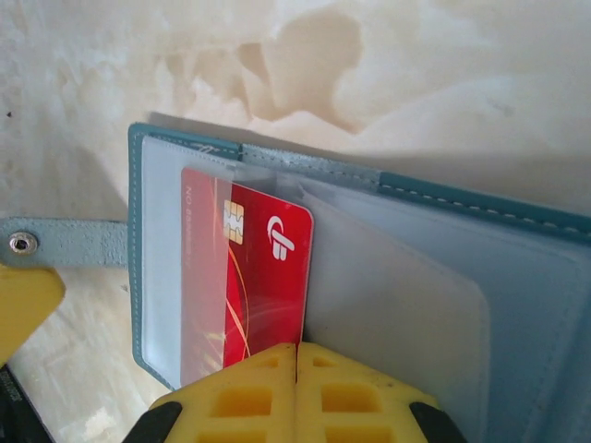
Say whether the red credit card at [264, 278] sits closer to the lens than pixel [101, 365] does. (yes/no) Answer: Yes.
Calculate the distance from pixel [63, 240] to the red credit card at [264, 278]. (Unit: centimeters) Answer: 9.9 centimeters.
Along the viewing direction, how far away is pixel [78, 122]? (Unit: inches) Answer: 6.9 inches.
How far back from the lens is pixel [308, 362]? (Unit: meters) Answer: 0.079 meters.
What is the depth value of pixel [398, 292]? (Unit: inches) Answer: 2.9 inches.
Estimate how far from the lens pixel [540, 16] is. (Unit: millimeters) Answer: 60 millimeters.
